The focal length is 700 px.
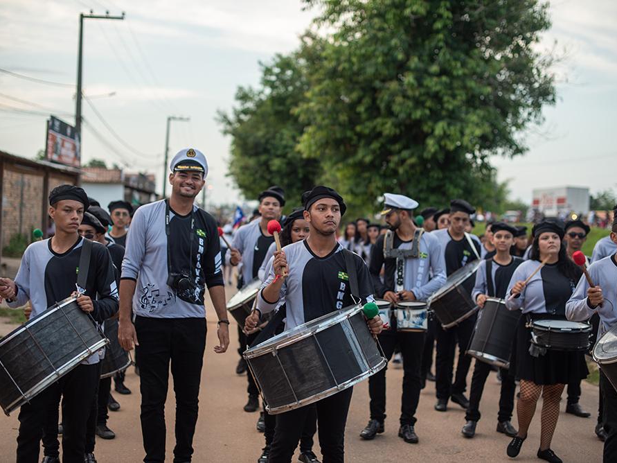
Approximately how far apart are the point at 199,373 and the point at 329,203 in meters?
1.62

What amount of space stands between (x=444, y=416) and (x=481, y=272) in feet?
5.49

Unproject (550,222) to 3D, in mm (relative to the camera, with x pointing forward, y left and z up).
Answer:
(6420, -2233, 80)

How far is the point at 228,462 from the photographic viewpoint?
232 inches

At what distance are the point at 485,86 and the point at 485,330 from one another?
12.3 m

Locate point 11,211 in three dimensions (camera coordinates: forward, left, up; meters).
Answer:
(31.47, 13.41, 0.92)

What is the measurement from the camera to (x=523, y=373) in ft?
20.4

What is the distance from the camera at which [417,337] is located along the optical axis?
22.2ft

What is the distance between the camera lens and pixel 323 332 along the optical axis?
4179 mm

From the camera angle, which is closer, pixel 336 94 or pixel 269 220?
pixel 269 220

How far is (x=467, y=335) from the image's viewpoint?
8210 millimetres

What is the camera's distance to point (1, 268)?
65.8ft

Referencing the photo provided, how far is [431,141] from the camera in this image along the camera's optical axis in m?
17.6

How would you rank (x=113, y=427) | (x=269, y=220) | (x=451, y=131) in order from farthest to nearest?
(x=451, y=131) > (x=269, y=220) > (x=113, y=427)

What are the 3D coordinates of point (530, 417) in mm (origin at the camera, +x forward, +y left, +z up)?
(6265, -1998, -1676)

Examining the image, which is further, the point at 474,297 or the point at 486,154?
the point at 486,154

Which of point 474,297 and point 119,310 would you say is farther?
point 474,297

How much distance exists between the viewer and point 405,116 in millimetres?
17802

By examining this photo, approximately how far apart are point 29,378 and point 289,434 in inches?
66.1

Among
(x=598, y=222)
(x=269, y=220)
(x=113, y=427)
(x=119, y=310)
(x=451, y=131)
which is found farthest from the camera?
(x=598, y=222)

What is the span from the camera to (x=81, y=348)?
455 cm

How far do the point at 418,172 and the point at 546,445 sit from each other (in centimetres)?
1332

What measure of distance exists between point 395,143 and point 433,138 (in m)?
1.72
